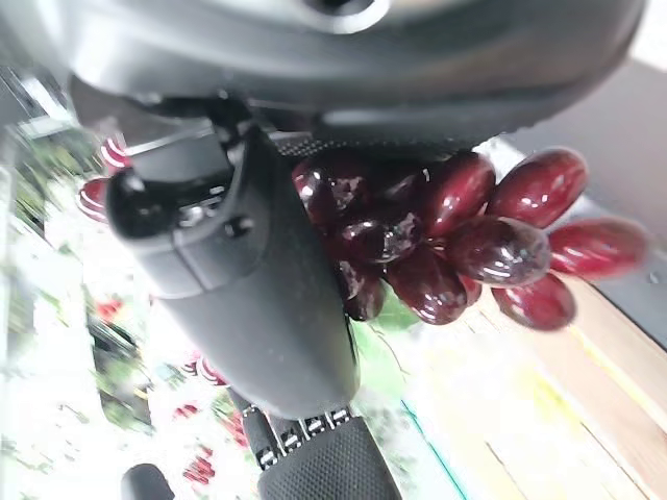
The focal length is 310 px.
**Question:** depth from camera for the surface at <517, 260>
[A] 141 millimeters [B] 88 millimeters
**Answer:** [B] 88 millimeters

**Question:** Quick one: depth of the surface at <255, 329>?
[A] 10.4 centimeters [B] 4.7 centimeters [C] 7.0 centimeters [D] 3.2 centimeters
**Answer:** [C] 7.0 centimeters

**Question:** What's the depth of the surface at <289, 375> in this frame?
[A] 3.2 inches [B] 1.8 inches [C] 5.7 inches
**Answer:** [A] 3.2 inches

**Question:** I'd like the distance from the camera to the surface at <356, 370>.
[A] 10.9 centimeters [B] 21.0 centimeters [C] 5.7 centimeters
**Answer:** [A] 10.9 centimeters

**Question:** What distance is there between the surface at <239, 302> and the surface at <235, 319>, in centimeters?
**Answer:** 0.5 centimeters

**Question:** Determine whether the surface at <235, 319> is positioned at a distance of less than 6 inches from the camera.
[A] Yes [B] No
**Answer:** [A] Yes

